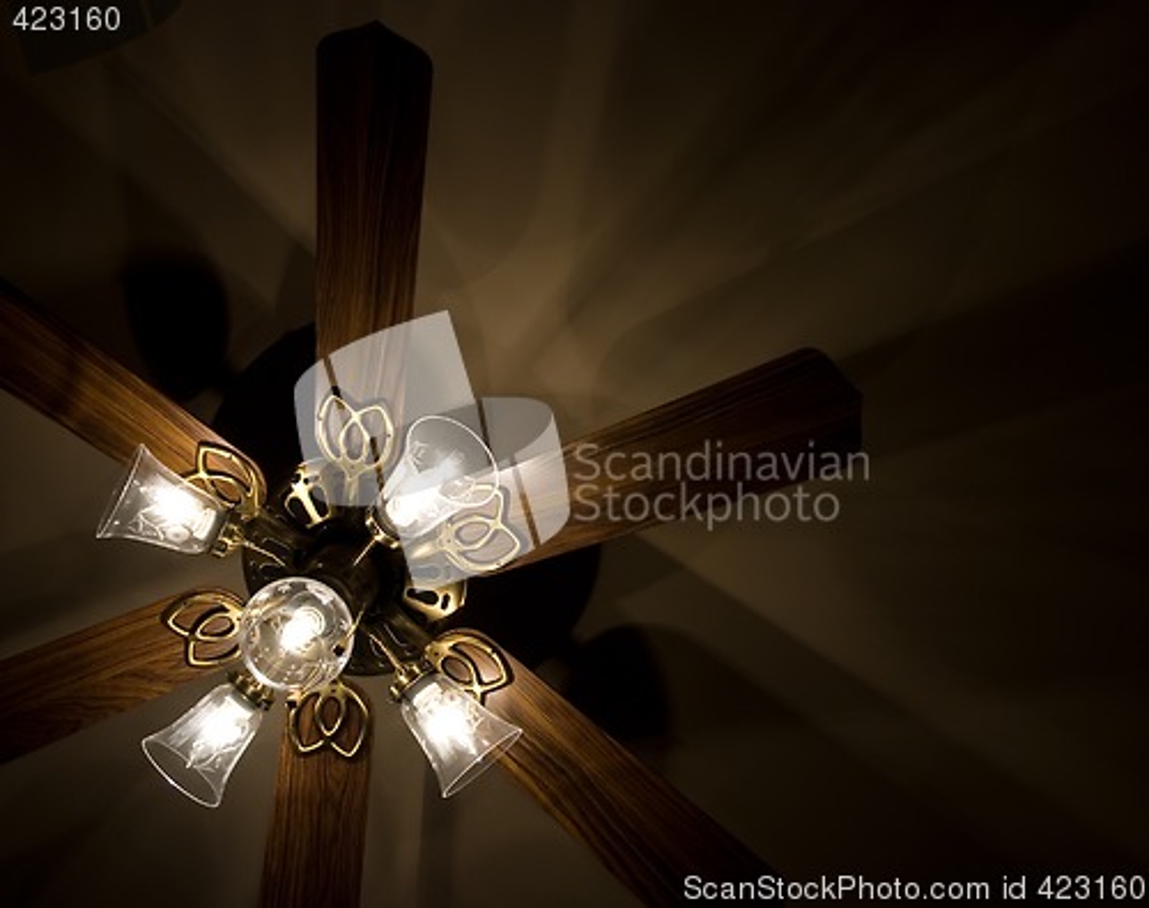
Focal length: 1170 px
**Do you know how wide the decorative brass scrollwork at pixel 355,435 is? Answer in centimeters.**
10 cm

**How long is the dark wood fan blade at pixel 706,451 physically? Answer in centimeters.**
39 cm

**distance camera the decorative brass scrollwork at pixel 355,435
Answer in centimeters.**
133 cm

